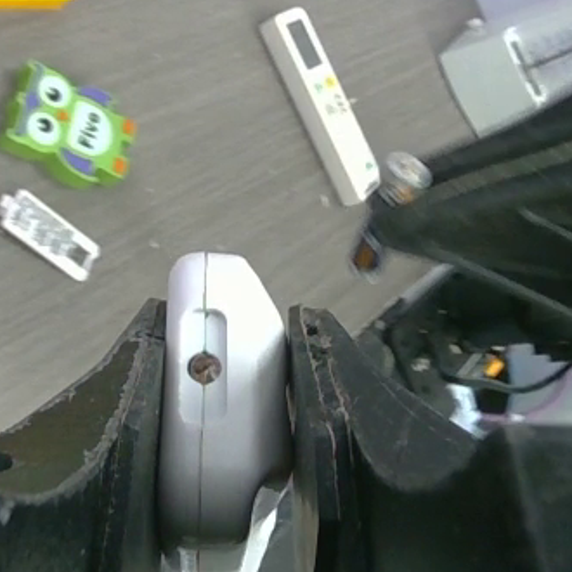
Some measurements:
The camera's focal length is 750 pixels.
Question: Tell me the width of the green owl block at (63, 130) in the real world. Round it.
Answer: 7 centimetres

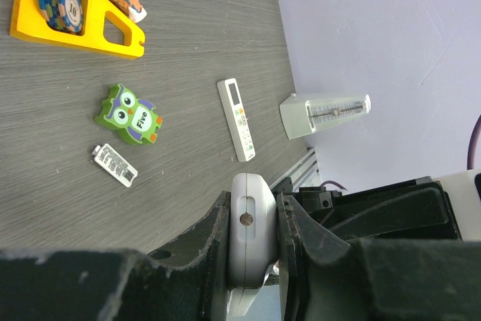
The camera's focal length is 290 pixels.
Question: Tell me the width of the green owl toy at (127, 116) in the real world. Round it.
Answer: 7 centimetres

